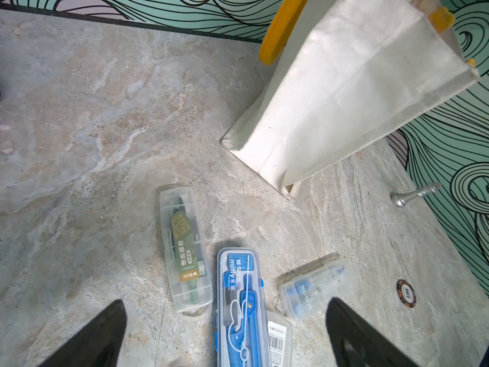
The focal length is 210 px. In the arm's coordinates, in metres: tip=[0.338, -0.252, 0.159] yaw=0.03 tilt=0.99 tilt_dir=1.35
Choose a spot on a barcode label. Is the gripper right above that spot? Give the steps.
Barcode label: at (276, 330)
Going straight down, the gripper lands at: (180, 303)
Offset right in the image ~ 0.109 m
Offset up in the image ~ -0.026 m
Image right, in the arm's axes = (cos(yaw), sin(yaw)) = (cos(0.03), sin(0.03)) = (1.000, 0.030)
Image up, in the arm's axes = (-sin(yaw), cos(yaw)) = (-0.030, 1.000)
Move = offset right * image right + offset up * image up = 0.109 * (1.000, 0.030) + (-0.026) * (-0.030, 1.000) = (0.110, -0.023) m
New position = tip + move = (0.338, -0.252) + (0.110, -0.023) = (0.448, -0.275) m
Length of the move = sqrt(0.110**2 + (-0.023)**2) = 0.112 m
Lined up (within 0.02 m)? 0.112 >= 0.02, so no
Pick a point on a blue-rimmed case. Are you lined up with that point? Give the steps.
Blue-rimmed case: at (237, 272)
Going straight down, the gripper lands at: (180, 303)
Offset right in the image ~ 0.062 m
Offset up in the image ~ 0.028 m
Image right, in the arm's axes = (cos(yaw), sin(yaw)) = (cos(0.03), sin(0.03)) = (1.000, 0.030)
Image up, in the arm's axes = (-sin(yaw), cos(yaw)) = (-0.030, 1.000)
Move = offset right * image right + offset up * image up = 0.062 * (1.000, 0.030) + 0.028 * (-0.030, 1.000) = (0.061, 0.030) m
New position = tip + move = (0.338, -0.252) + (0.061, 0.030) = (0.399, -0.222) m
Length of the move = sqrt(0.061**2 + 0.030**2) = 0.068 m
Lined up (within 0.02 m)? 0.068 >= 0.02, so no
